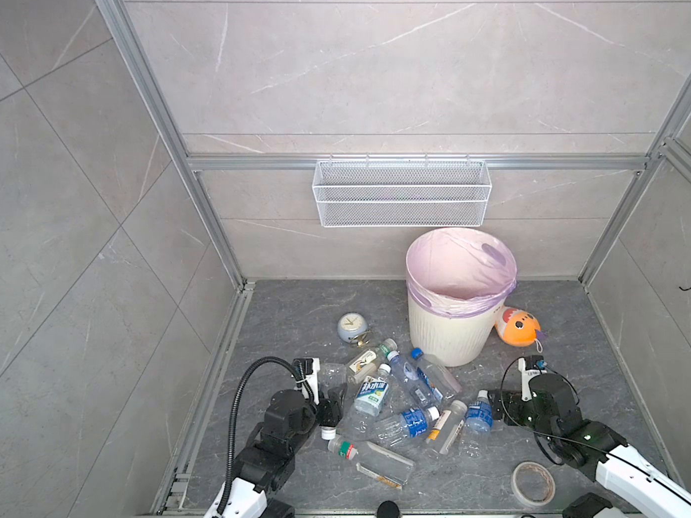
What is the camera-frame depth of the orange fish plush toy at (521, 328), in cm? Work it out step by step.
Edges: (516, 346), (526, 310)
Actual size: about 10.3 cm
Size in pixels = sqrt((526 - 516)^2 + (346 - 310)^2) = 37 px
Focal length: about 360 px
Distance = focal length * actual size / size in pixels = 360 * 10.3 / 37 = 100.2 cm
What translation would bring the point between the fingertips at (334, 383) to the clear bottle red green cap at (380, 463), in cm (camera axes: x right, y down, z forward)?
10.1, 19.5, 3.9
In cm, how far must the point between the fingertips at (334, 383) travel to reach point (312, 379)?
10.5
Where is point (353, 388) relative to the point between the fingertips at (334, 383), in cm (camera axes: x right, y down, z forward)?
2.5, 4.5, 15.6
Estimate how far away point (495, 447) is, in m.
0.88
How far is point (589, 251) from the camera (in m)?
1.18
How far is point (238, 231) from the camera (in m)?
1.11
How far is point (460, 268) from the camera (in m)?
1.00
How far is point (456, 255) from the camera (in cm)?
97.9
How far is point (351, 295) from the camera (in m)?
1.19
